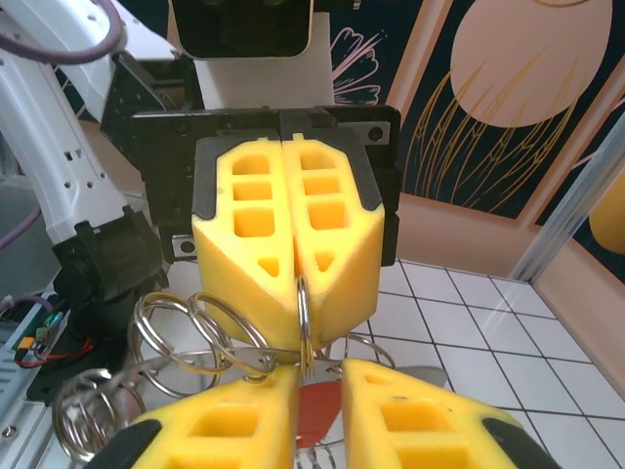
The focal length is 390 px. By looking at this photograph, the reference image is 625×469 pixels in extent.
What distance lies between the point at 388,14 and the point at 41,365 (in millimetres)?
623

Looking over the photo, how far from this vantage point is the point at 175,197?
145 millimetres

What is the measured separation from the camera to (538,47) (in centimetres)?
60.7

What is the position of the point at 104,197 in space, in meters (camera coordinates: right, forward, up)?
(-0.196, 0.360, 0.038)

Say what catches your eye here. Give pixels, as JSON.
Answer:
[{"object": "red tag", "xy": [317, 415]}, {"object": "keyring", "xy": [305, 313]}]

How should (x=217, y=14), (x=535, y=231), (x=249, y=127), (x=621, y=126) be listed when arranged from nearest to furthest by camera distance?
(x=217, y=14)
(x=249, y=127)
(x=621, y=126)
(x=535, y=231)

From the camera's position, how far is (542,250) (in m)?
0.813

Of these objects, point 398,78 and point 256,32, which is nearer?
point 256,32

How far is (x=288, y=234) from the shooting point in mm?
94

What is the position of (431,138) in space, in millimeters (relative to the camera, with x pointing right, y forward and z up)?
(210, 678, 177)

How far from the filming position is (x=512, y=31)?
591mm

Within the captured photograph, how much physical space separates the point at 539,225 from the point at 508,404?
0.434 meters

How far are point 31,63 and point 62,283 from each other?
0.194 metres

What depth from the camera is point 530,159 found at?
2.342ft

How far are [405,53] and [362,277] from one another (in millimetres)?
597

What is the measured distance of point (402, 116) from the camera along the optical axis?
0.653m

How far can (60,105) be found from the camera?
0.343 meters

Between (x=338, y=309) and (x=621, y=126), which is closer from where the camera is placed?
(x=338, y=309)
